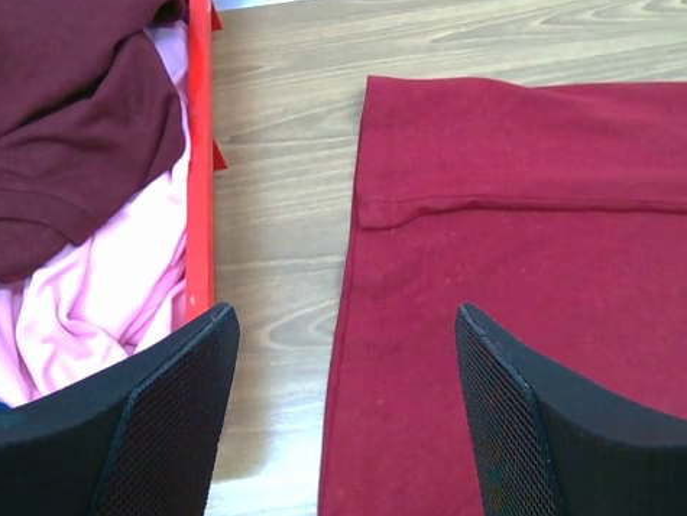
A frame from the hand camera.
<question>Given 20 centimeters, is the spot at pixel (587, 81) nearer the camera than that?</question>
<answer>No.</answer>
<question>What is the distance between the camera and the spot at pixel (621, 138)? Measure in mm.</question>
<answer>Looks like 424 millimeters.</answer>
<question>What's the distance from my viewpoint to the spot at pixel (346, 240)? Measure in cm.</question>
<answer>41.7 centimeters, roughly.</answer>
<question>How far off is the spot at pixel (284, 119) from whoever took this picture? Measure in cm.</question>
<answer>It's roughly 46.4 centimeters from the lens.</answer>
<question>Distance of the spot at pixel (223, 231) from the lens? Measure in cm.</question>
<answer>It's about 42.8 centimeters away.</answer>
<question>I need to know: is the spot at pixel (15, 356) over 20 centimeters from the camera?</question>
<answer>Yes.</answer>
